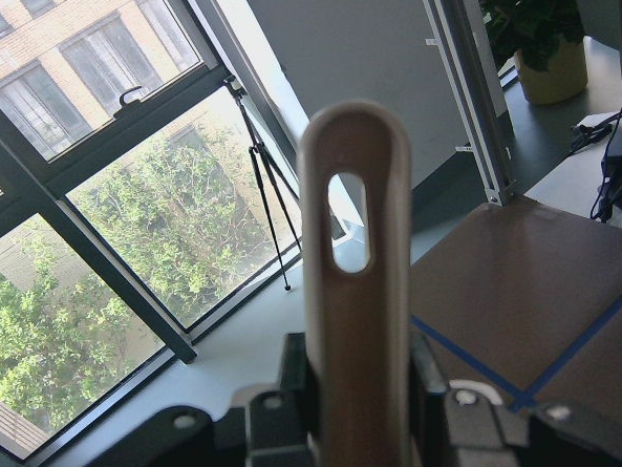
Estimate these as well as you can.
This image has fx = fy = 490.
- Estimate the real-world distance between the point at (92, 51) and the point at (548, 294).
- 5.4 feet.
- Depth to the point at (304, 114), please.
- 5.6 feet.
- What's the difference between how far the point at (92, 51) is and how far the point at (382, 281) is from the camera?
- 5.0 feet.
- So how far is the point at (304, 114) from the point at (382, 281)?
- 5.3 feet.
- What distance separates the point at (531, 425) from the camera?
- 0.3 feet.
